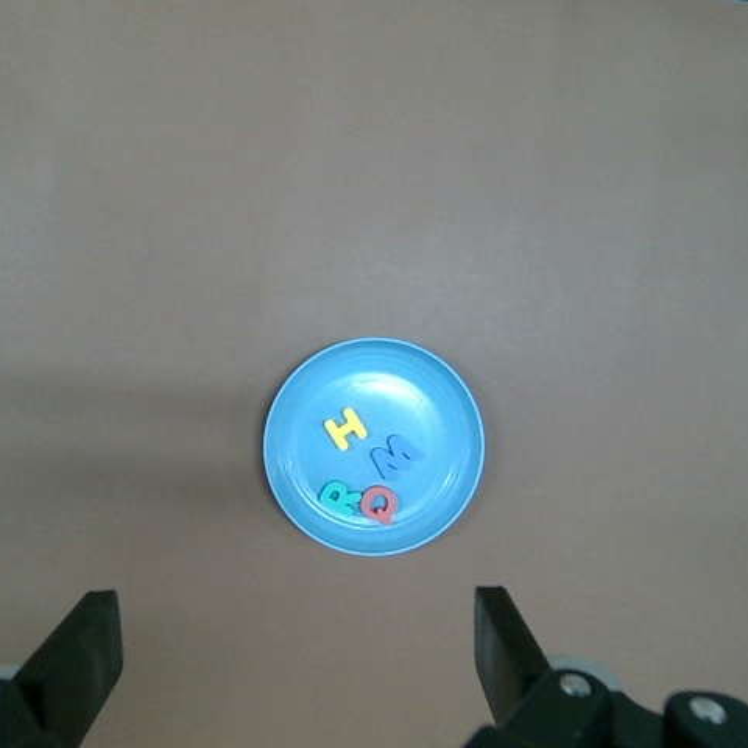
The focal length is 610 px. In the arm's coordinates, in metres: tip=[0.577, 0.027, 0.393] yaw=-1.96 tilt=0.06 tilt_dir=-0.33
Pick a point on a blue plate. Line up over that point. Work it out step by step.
Blue plate: pixel (374, 448)
Where the gripper would land: (324, 419)
Error right in the picture ≈ 0.046 m
Error up in the picture ≈ -0.027 m
Picture right, in the arm's axes = (cos(yaw), sin(yaw)) = (cos(-1.96), sin(-1.96)) = (-0.379, -0.925)
Picture up, in the arm's axes = (-sin(yaw), cos(yaw)) = (0.925, -0.379)
Move = error right · picture right + error up · picture up = 0.046 · (-0.379, -0.925) + (-0.027) · (0.925, -0.379) = (-0.042, -0.032) m
Target = tip + move = (0.577, 0.027) + (-0.042, -0.032) = (0.535, -0.005) m
Length of the move = √((-0.042)² + (-0.032)²) = 0.053 m
Already lined up (within 0.02 m)? 0.053 ≥ 0.02, so no
